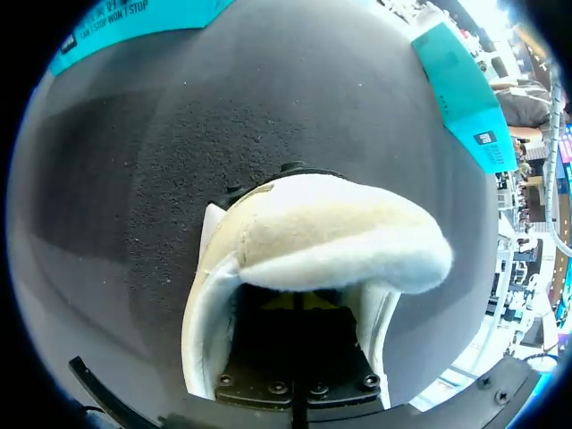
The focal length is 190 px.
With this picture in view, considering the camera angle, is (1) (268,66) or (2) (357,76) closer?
(1) (268,66)

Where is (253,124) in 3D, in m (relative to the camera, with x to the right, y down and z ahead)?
(-0.036, -0.074, 0.131)

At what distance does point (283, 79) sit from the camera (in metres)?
0.14

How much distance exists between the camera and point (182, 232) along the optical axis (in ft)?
0.37

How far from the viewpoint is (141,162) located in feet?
0.33

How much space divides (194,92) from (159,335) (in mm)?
203

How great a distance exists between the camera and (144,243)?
0.10m

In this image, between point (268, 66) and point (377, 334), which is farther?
point (268, 66)

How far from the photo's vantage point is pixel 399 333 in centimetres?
18.9

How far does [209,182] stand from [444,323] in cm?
43.6

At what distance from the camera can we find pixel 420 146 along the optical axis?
0.677 ft

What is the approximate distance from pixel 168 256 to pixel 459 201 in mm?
420

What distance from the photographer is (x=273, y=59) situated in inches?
5.34

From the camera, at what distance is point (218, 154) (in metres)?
0.12

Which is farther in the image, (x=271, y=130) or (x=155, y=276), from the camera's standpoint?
(x=271, y=130)

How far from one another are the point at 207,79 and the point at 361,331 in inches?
8.22

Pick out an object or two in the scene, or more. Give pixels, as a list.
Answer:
- raised tongue (331, 236)

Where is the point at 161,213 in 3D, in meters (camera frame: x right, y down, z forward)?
(-0.097, -0.005, 0.107)
